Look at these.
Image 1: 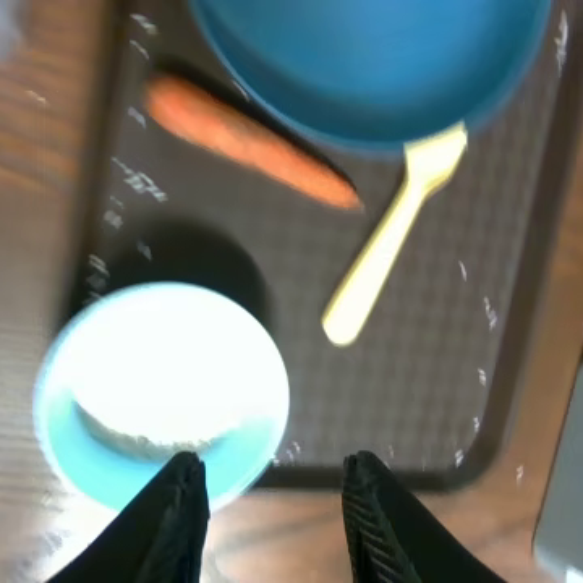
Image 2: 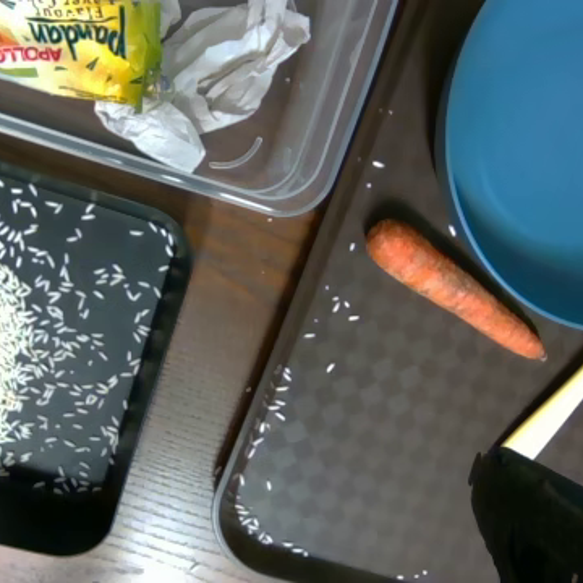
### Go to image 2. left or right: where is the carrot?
right

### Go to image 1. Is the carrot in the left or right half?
left

